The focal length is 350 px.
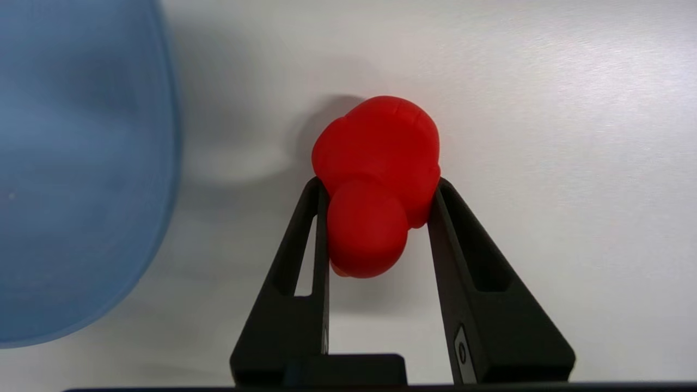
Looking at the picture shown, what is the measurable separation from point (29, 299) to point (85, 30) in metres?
0.11

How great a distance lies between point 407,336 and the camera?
0.504 feet

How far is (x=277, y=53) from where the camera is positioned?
0.12 meters

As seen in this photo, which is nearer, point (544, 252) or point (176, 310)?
point (544, 252)

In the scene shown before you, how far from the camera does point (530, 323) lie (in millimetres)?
66

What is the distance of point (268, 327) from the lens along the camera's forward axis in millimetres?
67

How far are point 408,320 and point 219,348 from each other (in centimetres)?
9.0

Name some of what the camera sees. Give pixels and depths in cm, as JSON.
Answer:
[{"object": "duck", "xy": [379, 173], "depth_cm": 9.7}, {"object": "plate", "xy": [76, 163], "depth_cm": 13.8}, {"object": "white worktop", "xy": [544, 163], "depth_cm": 12.5}]

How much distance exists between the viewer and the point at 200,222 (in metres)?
0.14

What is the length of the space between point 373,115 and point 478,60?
0.151 feet

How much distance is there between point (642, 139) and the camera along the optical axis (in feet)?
0.39

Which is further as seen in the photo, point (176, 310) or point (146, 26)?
point (176, 310)

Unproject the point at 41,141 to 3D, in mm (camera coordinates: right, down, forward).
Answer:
(-123, -23, 137)

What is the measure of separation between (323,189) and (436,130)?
0.04 meters

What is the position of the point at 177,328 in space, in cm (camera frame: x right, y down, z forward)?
(-8.3, 6.0, 16.3)

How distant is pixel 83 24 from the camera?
122 mm

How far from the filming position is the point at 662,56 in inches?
4.39

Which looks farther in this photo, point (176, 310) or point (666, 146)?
point (176, 310)
